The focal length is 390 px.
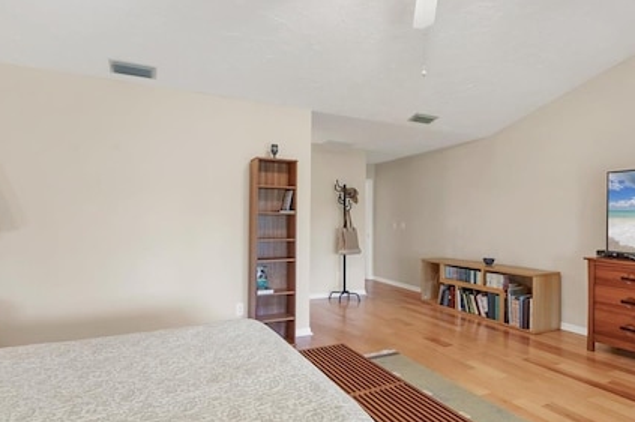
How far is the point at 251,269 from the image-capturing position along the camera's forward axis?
3630 mm

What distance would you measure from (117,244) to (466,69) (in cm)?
326

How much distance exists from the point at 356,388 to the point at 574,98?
12.2ft

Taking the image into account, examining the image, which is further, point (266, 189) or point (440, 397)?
point (266, 189)

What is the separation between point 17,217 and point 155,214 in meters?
0.89

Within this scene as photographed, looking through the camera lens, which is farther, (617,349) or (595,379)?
(617,349)

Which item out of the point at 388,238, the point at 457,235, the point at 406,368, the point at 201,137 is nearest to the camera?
the point at 406,368

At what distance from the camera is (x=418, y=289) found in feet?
20.2

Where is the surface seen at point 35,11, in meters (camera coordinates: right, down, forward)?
(-1.70, -1.21, 2.57)

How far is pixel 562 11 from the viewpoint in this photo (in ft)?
9.11

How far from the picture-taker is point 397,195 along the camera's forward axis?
6.75 m

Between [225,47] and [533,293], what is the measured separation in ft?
11.8

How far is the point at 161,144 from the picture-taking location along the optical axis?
3.39 m

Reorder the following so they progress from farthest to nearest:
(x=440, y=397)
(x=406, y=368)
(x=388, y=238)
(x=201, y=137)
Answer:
(x=388, y=238)
(x=201, y=137)
(x=406, y=368)
(x=440, y=397)

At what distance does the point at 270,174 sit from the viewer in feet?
12.4

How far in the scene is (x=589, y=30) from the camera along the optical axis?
3022 millimetres

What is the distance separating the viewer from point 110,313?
3212mm

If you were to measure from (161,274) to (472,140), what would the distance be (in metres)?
4.02

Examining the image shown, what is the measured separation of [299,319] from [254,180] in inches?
55.5

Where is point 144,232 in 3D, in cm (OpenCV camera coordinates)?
(-139, 18, 334)

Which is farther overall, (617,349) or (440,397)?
(617,349)

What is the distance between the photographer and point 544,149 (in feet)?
13.7

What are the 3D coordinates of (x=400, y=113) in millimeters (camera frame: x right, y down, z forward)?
(874, -1011, 4077)
